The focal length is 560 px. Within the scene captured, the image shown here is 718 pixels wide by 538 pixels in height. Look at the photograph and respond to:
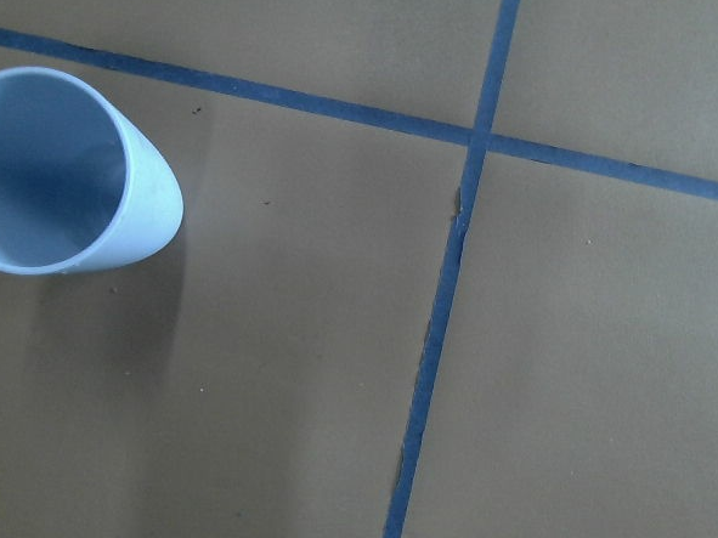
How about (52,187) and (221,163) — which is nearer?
(52,187)

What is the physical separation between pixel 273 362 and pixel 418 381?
8.2 centimetres

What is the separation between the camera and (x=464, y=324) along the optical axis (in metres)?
0.317

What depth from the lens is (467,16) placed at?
31.8cm

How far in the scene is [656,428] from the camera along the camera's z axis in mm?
318

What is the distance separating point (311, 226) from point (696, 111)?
0.227 metres

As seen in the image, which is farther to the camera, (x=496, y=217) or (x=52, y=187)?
(x=496, y=217)

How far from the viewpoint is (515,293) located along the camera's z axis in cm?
31.7

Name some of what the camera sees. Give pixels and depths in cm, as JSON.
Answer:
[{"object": "light blue cup", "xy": [58, 171], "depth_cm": 28.5}]

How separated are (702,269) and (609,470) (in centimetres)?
12.6

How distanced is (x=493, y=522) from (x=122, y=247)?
0.810ft

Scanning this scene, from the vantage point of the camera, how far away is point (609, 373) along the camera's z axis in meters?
0.317

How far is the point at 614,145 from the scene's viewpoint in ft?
1.043

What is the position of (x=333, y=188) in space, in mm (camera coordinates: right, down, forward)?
(-14, -45, 317)

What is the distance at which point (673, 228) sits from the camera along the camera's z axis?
12.51 inches

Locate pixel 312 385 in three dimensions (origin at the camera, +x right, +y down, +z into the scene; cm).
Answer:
(-2.6, 6.6, 31.7)

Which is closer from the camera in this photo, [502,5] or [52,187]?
[52,187]

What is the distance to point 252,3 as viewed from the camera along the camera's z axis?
0.318 metres
